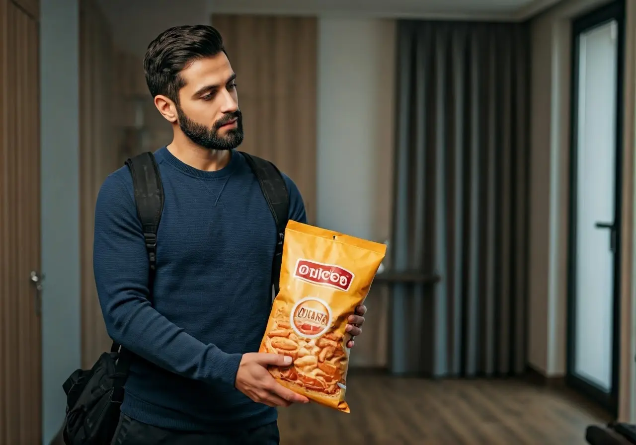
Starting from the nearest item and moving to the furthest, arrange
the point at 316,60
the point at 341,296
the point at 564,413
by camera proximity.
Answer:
the point at 341,296
the point at 564,413
the point at 316,60

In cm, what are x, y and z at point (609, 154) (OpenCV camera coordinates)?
(181, -43, 400)

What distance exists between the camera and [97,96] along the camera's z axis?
12.6 feet

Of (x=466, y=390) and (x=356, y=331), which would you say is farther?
(x=466, y=390)

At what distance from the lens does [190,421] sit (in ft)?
4.53

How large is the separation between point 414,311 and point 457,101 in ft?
5.21

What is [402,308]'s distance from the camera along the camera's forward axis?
16.0ft

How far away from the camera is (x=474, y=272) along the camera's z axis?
479cm

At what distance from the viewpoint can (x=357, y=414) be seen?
3.86 metres

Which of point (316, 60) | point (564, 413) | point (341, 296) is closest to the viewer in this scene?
point (341, 296)

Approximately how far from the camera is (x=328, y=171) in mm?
4922

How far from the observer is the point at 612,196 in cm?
395

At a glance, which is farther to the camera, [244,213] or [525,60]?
[525,60]

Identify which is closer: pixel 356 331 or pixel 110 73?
pixel 356 331

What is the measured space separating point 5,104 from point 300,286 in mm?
1745

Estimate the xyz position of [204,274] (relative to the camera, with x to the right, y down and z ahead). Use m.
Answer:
(-0.24, 0.11, 1.34)

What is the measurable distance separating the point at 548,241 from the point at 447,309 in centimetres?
88

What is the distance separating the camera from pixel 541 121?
4656 millimetres

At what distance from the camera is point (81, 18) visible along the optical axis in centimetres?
361

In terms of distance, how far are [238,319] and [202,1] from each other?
334 centimetres

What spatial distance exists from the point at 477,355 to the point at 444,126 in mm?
1735

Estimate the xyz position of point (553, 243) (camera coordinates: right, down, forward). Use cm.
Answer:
(165, 14, 451)

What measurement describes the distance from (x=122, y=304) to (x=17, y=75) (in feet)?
5.78
